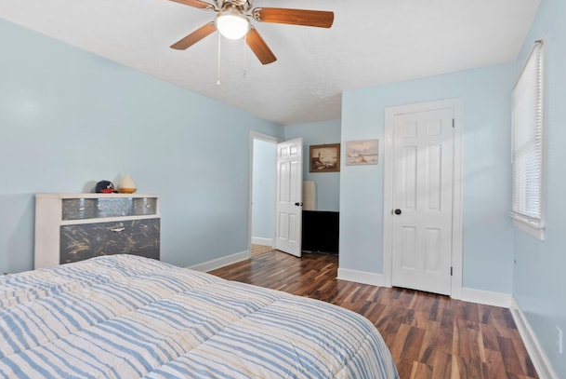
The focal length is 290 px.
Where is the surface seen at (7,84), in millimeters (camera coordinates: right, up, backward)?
(-2205, 841, -2274)

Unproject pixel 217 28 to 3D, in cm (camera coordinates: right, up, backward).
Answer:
(-41, 101, -179)

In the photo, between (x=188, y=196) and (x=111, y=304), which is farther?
(x=188, y=196)

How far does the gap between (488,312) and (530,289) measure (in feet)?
2.23

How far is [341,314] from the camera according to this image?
3.55 feet

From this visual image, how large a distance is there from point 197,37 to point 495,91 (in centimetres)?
296

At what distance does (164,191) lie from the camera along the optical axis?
3469 mm

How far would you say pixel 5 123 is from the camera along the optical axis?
2.26 m

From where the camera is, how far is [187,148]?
3766 millimetres

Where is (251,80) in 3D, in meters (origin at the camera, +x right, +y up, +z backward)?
(-0.38, 1.29, -3.40)

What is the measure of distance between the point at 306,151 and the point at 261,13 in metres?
4.08

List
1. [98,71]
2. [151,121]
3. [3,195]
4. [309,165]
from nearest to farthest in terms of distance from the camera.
[3,195] < [98,71] < [151,121] < [309,165]

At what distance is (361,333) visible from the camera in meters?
1.00

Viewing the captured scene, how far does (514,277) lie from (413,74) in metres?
2.32

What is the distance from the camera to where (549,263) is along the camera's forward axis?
175 cm

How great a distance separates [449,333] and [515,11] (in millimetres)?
2492

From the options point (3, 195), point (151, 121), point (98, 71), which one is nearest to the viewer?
point (3, 195)

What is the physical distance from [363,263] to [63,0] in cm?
381

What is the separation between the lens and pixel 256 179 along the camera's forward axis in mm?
6427

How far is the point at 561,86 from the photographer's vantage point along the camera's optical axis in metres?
1.59

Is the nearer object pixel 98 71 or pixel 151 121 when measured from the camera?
pixel 98 71

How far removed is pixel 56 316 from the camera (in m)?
0.96

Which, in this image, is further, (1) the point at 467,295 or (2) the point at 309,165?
(2) the point at 309,165
